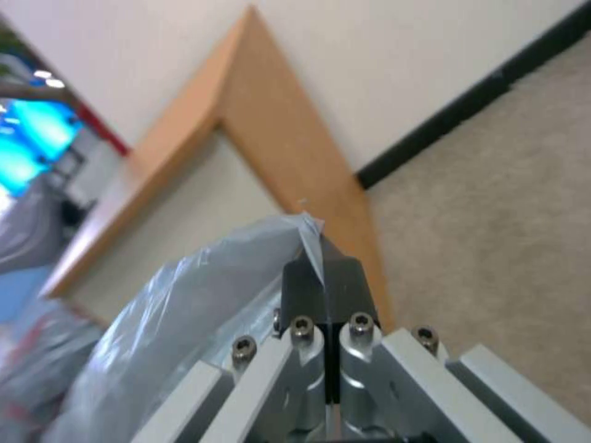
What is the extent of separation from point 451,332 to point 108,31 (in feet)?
2.543

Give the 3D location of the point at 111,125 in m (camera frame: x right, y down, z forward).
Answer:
(-0.439, -0.170, 0.710)

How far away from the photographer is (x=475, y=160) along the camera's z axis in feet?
2.090

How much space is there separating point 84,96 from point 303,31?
503 millimetres

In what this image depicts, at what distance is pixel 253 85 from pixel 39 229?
5020mm

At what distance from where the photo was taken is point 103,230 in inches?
15.53

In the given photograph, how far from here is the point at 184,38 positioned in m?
0.611

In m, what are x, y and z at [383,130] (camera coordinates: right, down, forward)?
(0.203, -0.163, 0.715)

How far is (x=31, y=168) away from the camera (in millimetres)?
4445

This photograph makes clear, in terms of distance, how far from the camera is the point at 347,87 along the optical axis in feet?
2.174

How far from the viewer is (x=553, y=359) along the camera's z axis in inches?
15.82

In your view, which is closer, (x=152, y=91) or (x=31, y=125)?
(x=152, y=91)

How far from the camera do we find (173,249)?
1.400 feet

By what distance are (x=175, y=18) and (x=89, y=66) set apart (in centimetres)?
21.7

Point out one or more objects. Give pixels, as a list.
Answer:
- bag (184, 296)

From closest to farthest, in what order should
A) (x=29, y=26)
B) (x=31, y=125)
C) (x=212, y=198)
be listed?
(x=212, y=198) < (x=29, y=26) < (x=31, y=125)

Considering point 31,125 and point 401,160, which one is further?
point 31,125

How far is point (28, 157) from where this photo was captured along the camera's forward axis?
4423mm
